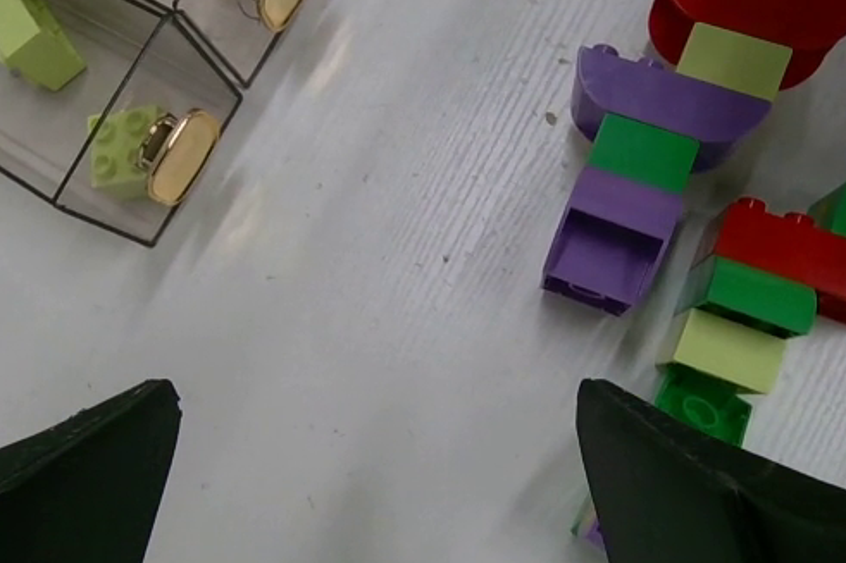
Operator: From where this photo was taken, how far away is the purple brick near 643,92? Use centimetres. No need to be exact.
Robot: 22 cm
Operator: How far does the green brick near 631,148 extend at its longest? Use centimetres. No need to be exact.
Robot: 3 cm
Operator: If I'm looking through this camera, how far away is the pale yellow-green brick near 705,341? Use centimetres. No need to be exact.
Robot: 22 cm
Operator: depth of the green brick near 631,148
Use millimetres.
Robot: 218 mm
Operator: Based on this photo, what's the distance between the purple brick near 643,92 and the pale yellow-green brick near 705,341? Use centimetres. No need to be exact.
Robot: 8 cm
